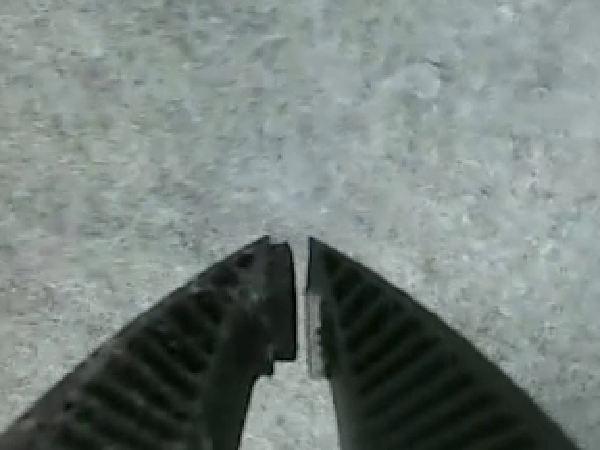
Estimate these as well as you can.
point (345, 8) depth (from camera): 22.3 cm
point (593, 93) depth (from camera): 23.1 cm
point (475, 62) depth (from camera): 22.8 cm
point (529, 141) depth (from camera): 23.7 cm
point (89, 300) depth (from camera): 26.8 cm
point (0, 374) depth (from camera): 28.1 cm
